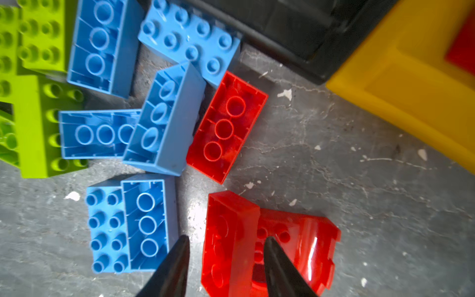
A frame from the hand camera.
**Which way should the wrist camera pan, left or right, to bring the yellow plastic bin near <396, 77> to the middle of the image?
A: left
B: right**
B

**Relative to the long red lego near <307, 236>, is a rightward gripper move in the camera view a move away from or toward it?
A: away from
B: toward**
B

